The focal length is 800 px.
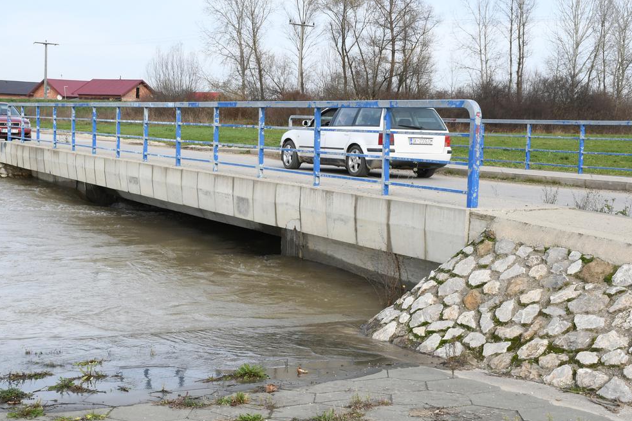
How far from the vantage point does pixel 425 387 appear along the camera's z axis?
5.78m

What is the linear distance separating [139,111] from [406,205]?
4428 cm

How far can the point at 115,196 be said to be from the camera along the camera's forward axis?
2004 centimetres

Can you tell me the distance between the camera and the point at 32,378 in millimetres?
6231

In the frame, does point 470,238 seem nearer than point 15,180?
Yes

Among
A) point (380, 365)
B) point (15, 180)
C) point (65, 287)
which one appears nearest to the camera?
point (380, 365)

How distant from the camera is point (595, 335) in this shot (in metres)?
5.96

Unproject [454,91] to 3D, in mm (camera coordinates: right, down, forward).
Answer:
(9098, -7830, 53445)

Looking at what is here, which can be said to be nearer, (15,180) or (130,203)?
(130,203)

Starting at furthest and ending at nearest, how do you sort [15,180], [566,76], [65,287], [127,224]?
[566,76]
[15,180]
[127,224]
[65,287]

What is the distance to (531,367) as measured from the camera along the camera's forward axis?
6023 mm

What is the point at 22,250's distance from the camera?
1319cm

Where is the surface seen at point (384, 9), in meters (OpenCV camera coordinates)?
(4.41, -12.96, 52.15)

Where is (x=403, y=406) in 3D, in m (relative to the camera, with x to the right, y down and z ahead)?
(0.58, 1.30, 5.31)

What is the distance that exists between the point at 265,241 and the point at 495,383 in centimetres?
885

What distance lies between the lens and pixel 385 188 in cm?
954

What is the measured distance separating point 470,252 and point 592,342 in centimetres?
208

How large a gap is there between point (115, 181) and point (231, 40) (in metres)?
45.5

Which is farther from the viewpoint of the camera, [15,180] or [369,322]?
[15,180]

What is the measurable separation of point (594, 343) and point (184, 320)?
4.44 metres

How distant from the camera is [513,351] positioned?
6.32 m

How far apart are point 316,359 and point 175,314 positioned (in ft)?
8.47

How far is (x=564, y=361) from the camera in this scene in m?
5.90
